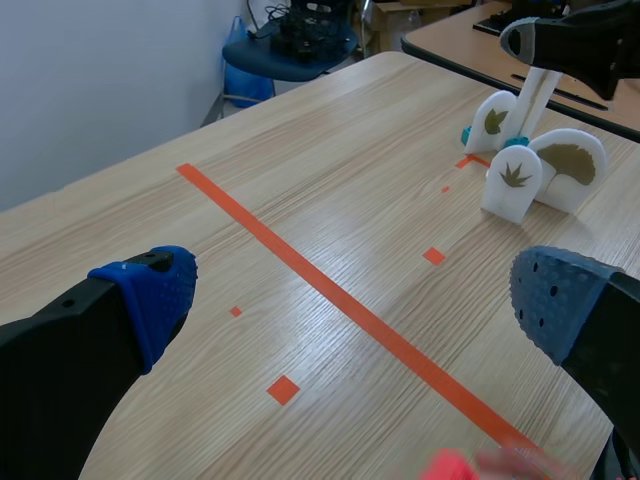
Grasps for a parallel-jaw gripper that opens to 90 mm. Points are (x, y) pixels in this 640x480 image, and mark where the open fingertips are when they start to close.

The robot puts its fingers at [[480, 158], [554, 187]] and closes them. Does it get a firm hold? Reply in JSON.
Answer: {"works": true}

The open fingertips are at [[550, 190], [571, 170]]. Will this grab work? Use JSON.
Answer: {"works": false, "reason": "misses"}

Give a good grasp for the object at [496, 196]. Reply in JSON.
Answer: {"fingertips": [[484, 155], [549, 192]]}

